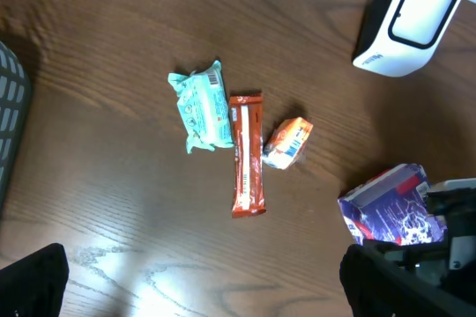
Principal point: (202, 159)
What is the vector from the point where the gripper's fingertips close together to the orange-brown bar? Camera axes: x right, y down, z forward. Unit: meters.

[0.065, -0.039, 0.320]

